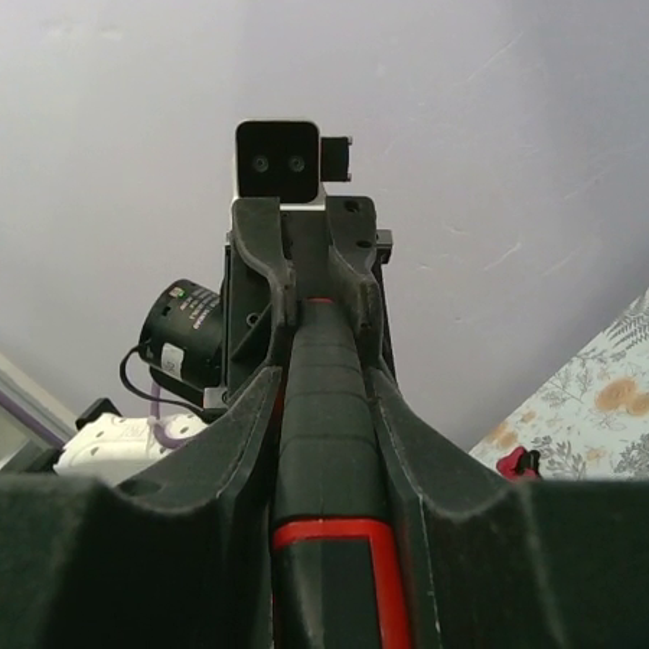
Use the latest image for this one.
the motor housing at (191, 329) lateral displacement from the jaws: Left: 7.6 cm.
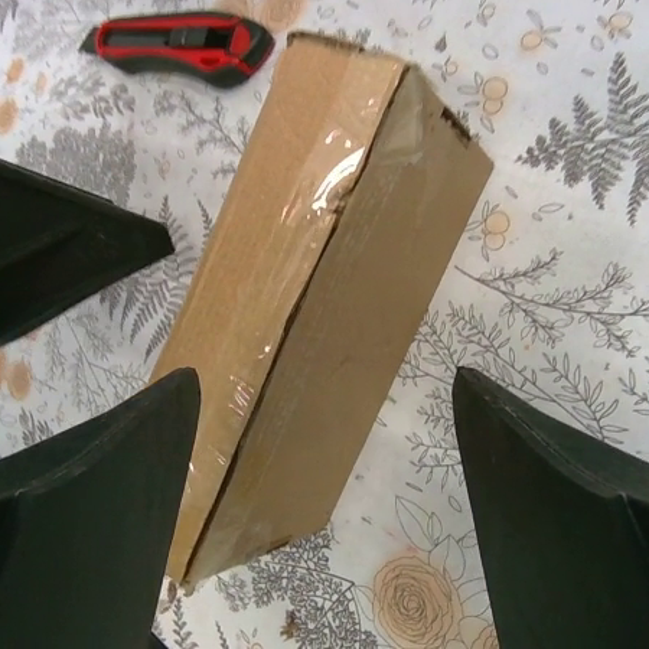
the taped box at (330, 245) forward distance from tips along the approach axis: 4.3 cm.
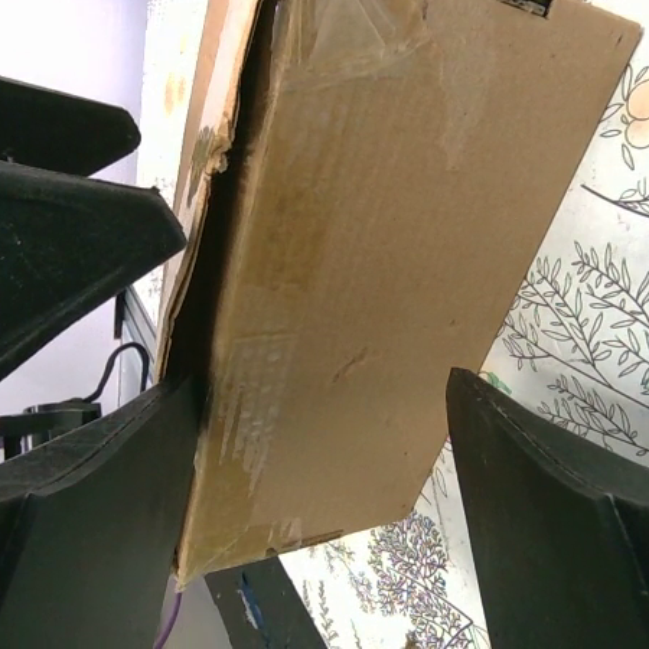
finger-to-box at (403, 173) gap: 5.7 cm.
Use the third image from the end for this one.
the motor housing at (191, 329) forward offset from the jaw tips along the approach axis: 11.0 cm.
